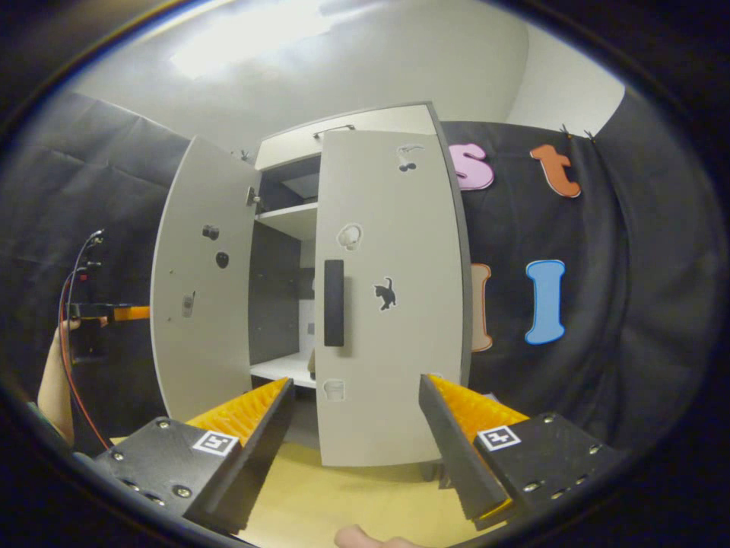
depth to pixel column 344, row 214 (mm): 397
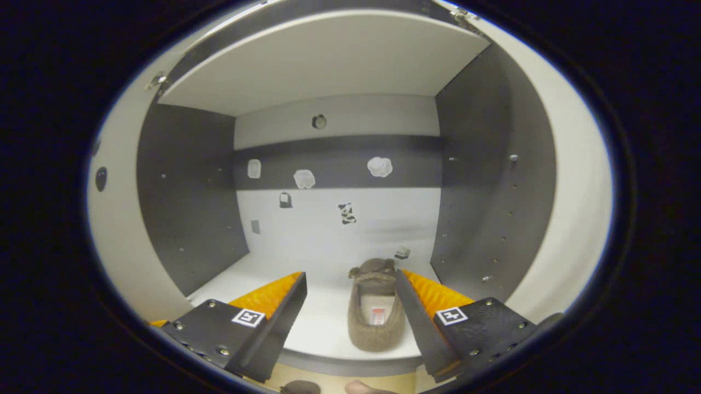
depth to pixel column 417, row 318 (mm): 78
